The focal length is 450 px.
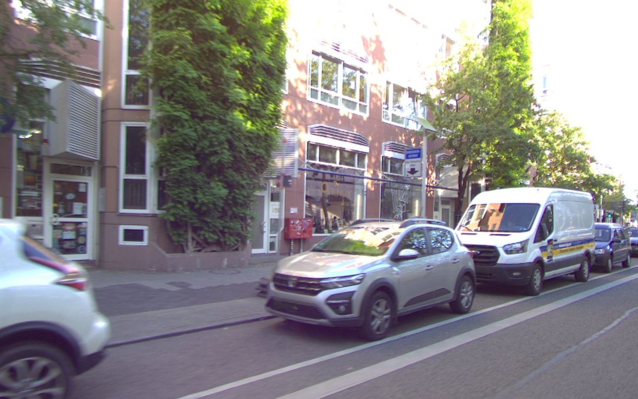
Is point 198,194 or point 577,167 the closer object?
point 198,194

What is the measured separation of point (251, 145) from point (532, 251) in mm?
7549

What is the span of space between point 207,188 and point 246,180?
3.89ft

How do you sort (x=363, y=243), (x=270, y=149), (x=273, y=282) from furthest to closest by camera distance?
(x=270, y=149) > (x=363, y=243) > (x=273, y=282)

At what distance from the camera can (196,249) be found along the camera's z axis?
12167mm

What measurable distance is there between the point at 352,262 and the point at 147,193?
294 inches

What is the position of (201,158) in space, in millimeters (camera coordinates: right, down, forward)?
(-3172, -1056, 11893)

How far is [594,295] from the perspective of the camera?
969 cm

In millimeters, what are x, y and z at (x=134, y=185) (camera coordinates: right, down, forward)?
(-5709, -403, 13472)

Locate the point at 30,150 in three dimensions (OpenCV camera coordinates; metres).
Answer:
(-7.36, -1.20, 10.96)

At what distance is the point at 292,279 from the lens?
19.6ft

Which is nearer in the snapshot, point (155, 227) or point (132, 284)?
point (132, 284)

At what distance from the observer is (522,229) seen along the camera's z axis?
33.5 ft

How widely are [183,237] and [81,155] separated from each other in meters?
3.23

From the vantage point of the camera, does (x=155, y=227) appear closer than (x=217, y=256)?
Yes

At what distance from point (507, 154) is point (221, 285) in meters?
17.8

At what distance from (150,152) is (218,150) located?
5.85 ft

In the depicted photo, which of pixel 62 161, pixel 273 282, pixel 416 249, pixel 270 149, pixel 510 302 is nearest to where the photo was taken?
pixel 273 282

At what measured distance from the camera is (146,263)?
11.3 meters

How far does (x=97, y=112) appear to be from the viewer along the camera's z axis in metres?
11.4

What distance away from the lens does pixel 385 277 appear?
19.3 feet

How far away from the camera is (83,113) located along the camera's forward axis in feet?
35.1

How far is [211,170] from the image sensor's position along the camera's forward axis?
12341 millimetres
